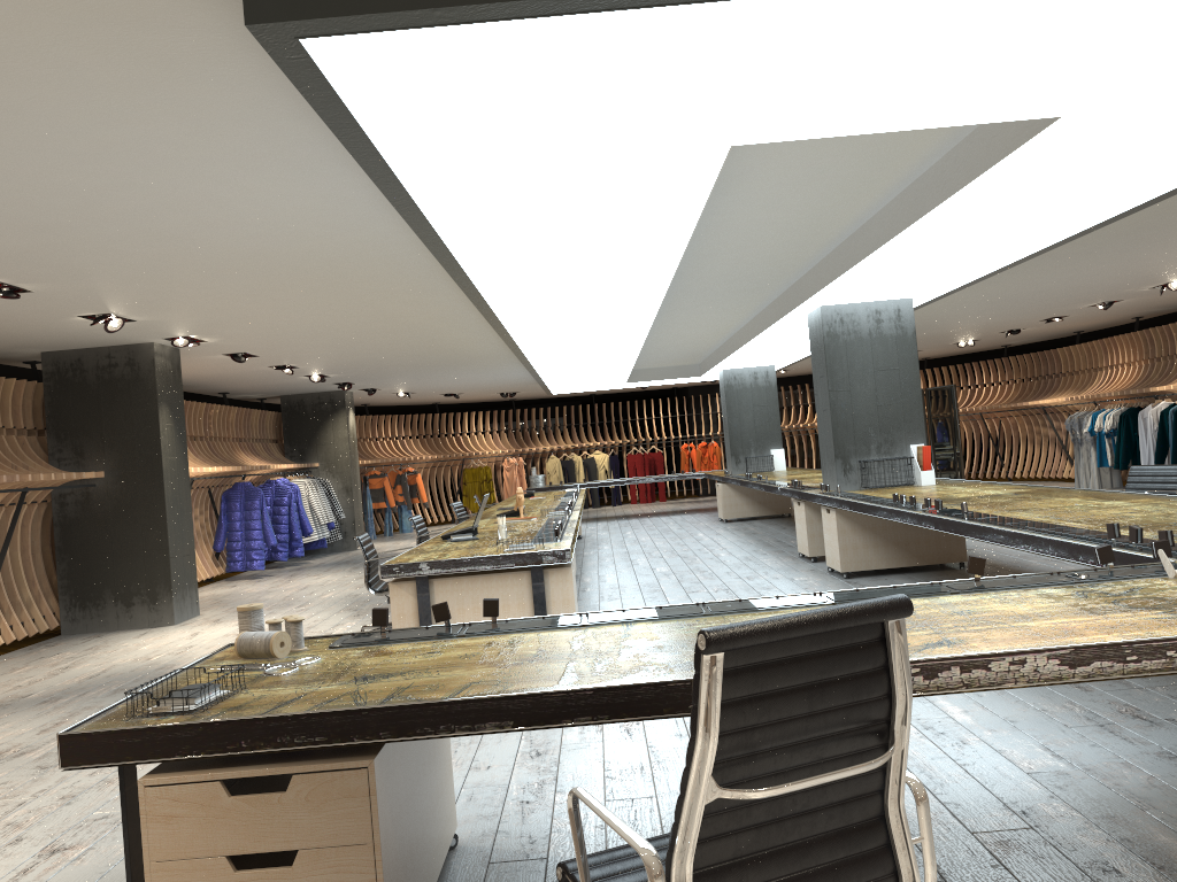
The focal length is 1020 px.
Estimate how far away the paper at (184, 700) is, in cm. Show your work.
Edge pixels: (151, 706), (228, 691)
Physical size ~ 21.0 cm
Apparent size = sqrt((228 - 151)**2 + (706 - 691)**2) = 78 px
Depth = focal length * physical size / apparent size = 1020 * 21.0 / 78 = 274.6 cm
